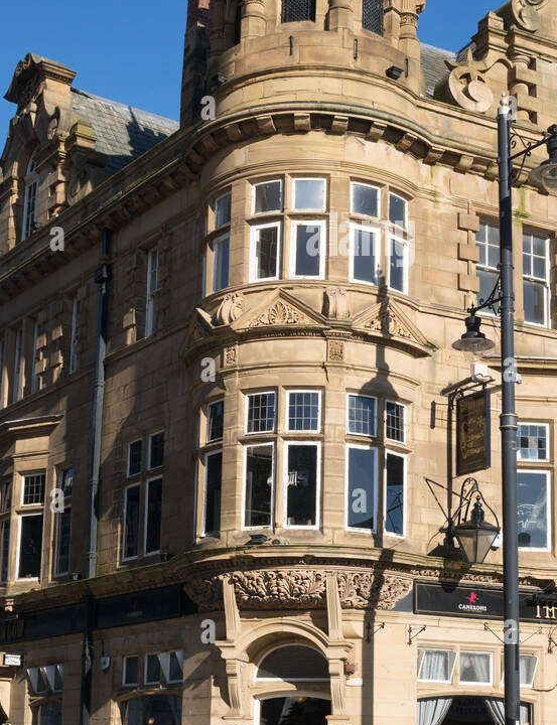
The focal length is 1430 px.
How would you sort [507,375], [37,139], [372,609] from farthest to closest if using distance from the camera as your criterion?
[37,139], [372,609], [507,375]

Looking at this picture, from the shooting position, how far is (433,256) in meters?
28.1

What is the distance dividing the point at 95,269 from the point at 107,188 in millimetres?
1930

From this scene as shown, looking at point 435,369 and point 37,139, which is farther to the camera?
point 37,139

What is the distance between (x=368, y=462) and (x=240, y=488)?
2328mm

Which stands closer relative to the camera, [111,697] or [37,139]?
[111,697]

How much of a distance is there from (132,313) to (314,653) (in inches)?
380

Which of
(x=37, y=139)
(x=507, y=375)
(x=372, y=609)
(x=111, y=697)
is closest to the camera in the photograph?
(x=507, y=375)

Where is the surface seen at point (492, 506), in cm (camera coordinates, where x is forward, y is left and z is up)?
(2749, -411, -278)

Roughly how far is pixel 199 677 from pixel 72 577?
731cm

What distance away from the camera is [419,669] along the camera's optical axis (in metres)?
25.6

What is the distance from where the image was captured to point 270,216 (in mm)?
26602

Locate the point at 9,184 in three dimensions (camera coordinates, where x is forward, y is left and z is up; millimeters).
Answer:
(40637, 7592, 5033)

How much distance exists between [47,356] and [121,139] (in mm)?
7176

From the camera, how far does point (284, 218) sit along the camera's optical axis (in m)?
26.4

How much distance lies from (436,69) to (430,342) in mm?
9554

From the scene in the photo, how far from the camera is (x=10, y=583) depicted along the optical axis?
3536 cm

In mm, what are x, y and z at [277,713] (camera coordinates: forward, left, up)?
(25275, 7, -6105)

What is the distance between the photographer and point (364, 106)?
2650cm

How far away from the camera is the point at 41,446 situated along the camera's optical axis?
35.0 meters

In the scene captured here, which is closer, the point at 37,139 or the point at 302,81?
the point at 302,81

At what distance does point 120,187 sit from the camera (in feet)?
109

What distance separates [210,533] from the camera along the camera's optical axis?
86.5 feet
